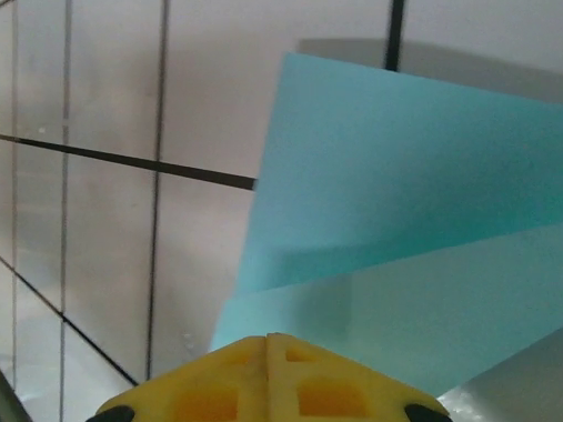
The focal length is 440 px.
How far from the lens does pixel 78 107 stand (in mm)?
225

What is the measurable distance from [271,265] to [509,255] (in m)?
0.066

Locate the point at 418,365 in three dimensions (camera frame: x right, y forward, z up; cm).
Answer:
(3.0, 10.0, -3.4)

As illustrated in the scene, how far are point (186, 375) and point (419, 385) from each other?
0.055 m

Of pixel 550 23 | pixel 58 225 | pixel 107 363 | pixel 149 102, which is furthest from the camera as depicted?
pixel 58 225

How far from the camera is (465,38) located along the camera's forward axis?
91 mm

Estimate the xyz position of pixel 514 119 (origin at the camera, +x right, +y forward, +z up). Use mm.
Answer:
(43, 83, 17)

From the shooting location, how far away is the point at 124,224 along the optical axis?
19.6 centimetres

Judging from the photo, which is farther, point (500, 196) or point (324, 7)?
point (324, 7)

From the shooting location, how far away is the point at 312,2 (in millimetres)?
116

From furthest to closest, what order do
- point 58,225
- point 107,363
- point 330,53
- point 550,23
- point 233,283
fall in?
point 58,225 > point 107,363 > point 233,283 > point 330,53 > point 550,23

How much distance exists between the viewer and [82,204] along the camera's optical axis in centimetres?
22.7

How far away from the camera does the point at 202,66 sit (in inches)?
5.90

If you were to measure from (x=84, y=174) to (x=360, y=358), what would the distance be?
0.575 ft

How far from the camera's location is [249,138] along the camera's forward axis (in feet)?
0.447

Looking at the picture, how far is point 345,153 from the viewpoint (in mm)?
110

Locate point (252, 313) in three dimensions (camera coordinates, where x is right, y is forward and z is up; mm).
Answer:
(-9, 137, -32)

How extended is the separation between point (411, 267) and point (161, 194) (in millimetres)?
108

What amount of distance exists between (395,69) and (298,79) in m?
0.028

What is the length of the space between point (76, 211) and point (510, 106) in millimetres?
217

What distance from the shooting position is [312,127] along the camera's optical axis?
117mm

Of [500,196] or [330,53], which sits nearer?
[500,196]

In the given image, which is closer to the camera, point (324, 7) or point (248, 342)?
point (248, 342)
